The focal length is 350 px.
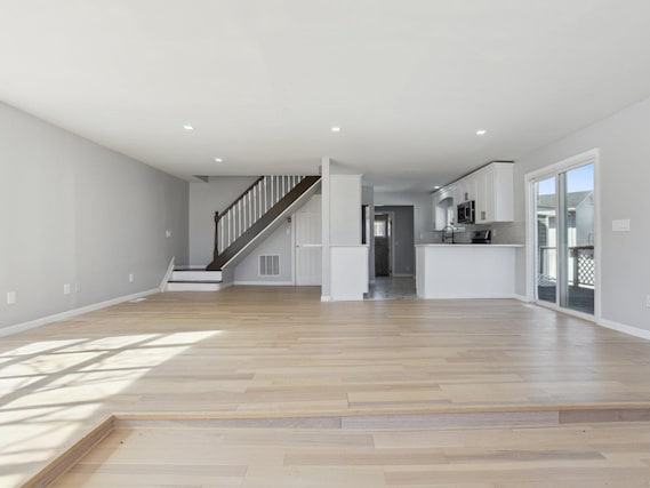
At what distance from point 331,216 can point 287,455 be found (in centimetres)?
595

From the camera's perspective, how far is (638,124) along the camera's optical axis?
11.7 feet

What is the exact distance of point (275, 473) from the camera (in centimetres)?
164

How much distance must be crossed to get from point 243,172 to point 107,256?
2996 millimetres

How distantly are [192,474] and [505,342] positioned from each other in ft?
9.76

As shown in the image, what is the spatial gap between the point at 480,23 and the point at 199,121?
328cm

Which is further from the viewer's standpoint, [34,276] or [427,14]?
[34,276]

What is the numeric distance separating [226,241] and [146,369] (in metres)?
5.93

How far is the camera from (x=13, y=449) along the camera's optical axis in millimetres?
1728

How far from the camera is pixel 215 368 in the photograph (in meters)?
2.75

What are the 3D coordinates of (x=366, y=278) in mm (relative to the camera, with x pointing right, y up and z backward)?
(743, -612, -6183)

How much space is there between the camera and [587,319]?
437 cm

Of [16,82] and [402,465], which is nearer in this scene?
[402,465]

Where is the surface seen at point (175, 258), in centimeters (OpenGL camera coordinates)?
(-338, -34, -803)

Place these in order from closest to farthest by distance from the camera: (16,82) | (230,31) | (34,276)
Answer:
(230,31) → (16,82) → (34,276)

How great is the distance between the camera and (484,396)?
7.14ft

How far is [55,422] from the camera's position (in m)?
1.97

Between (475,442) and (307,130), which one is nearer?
(475,442)

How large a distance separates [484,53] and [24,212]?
5.00m

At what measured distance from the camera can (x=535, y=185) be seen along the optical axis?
18.6 ft

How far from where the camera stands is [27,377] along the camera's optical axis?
2.60 metres

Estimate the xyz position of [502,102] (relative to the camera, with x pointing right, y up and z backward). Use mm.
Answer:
(1883, 1504, -3616)

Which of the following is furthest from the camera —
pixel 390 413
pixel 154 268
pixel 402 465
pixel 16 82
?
pixel 154 268
